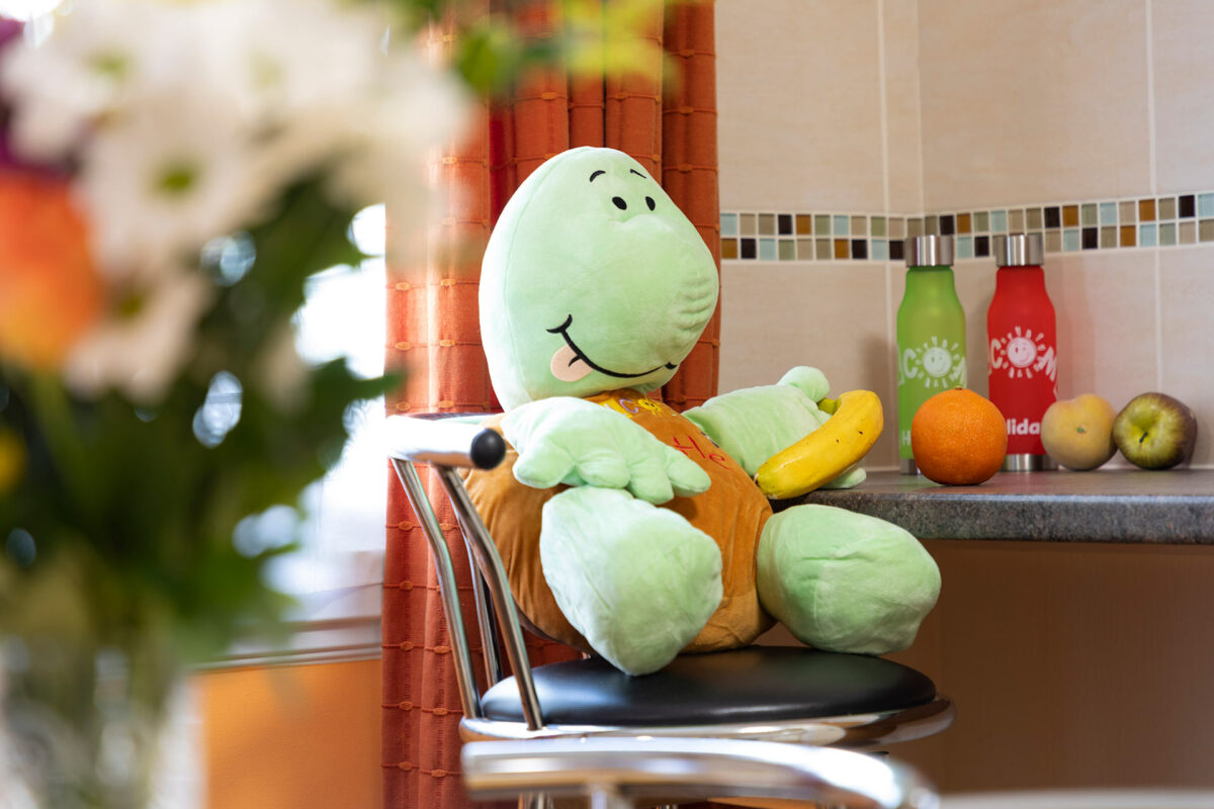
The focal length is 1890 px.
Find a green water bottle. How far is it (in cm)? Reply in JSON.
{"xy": [927, 333], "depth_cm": 180.3}
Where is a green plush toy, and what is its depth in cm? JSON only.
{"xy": [645, 468], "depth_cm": 137.5}
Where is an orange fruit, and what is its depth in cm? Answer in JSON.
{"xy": [958, 438], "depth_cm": 155.6}
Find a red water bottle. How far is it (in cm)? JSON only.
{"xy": [1021, 350], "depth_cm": 180.4}
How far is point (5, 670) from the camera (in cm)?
74.7
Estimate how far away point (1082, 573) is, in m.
1.807
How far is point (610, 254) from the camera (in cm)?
143.0
